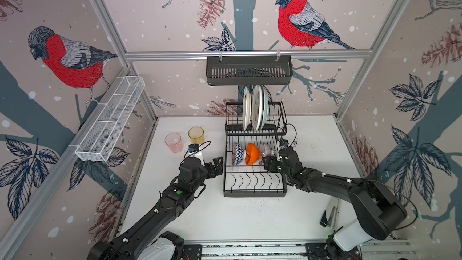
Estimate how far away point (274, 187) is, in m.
0.917
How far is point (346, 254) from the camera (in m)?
0.629
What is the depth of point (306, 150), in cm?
108.6
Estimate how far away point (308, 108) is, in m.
1.237
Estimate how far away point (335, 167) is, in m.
1.001
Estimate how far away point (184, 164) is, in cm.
62.2
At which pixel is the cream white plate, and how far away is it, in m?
(246, 100), 0.761 m
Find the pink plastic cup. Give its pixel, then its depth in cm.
(174, 143), 100.2 cm
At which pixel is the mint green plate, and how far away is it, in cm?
(262, 96), 76.7 cm
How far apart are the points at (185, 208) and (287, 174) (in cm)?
39.0
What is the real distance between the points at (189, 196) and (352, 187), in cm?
46.3
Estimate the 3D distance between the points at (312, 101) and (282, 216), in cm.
72.0
